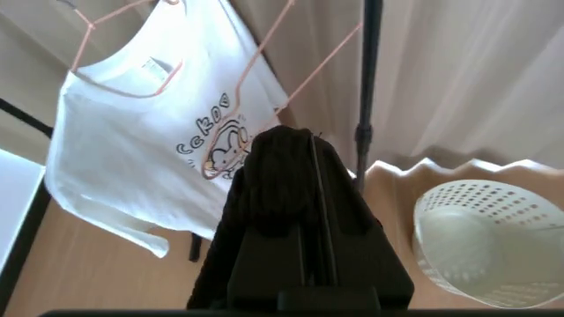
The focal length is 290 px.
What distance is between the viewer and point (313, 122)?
100.4cm

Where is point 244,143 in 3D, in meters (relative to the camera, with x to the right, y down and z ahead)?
(-0.095, -0.041, 0.762)

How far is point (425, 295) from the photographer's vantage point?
1125 mm

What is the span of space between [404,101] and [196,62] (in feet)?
2.06

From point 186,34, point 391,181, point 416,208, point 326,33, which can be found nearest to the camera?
point 186,34

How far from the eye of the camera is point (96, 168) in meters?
0.42

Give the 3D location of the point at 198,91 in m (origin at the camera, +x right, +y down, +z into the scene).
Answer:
(-0.164, -0.135, 0.576)

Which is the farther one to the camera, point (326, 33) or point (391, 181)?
point (391, 181)

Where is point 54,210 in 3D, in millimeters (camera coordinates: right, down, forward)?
(-1363, 315, 1703)

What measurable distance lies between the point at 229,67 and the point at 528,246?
3.699 ft

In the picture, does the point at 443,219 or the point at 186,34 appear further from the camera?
the point at 443,219

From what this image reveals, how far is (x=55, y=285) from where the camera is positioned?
1486 millimetres

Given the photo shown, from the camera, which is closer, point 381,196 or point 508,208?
point 508,208

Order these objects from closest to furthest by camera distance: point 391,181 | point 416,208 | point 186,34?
point 186,34, point 416,208, point 391,181

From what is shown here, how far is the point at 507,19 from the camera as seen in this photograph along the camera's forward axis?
1.892 ft

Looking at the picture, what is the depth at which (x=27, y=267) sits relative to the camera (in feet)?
5.16

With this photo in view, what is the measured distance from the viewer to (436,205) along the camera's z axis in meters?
1.15

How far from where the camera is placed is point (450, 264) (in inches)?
44.29

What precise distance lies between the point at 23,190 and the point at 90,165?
1594 millimetres

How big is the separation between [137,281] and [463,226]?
151.0 cm

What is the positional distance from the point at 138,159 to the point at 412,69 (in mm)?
683

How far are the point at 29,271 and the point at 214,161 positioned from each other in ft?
5.32

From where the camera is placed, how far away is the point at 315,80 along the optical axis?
0.82 metres
